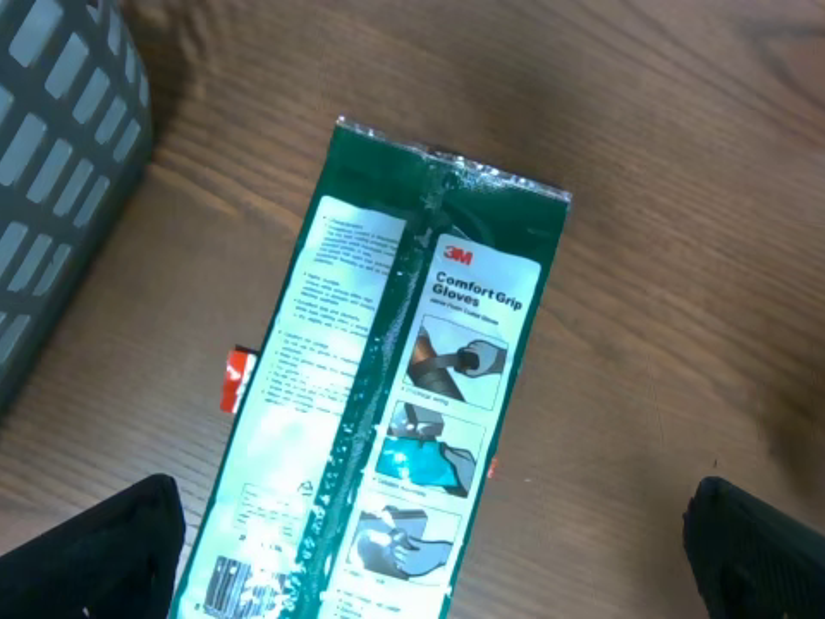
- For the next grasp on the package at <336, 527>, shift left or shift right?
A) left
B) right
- A
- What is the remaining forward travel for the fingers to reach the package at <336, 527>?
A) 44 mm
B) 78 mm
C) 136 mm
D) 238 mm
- C
